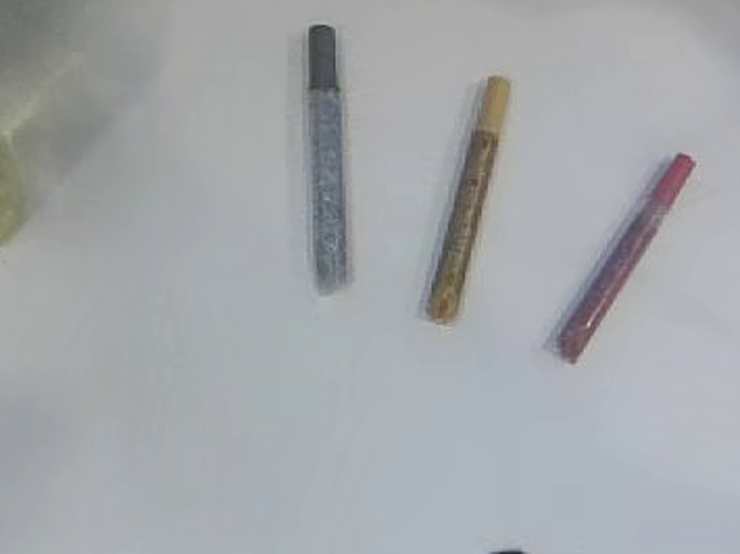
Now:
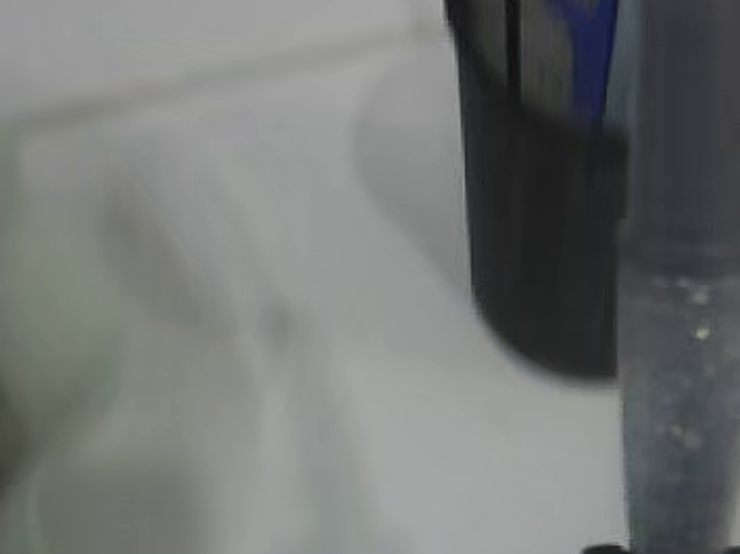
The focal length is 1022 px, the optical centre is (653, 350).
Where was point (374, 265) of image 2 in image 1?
out of view
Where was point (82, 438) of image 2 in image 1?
out of view
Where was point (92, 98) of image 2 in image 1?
out of view
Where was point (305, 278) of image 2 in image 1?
out of view
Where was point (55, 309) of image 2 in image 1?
out of view
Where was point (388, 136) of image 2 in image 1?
out of view
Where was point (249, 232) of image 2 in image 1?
out of view
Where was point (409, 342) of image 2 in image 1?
out of view
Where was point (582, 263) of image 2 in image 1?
out of view
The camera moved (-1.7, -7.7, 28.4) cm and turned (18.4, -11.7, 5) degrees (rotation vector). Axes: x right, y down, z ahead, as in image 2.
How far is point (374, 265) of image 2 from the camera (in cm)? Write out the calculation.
Match in image 1: out of view, so can't triangulate
Depth by eye ≈ 33.3 cm
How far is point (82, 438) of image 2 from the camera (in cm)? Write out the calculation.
Match in image 1: out of view, so can't triangulate
Depth by eye ≈ 27.7 cm
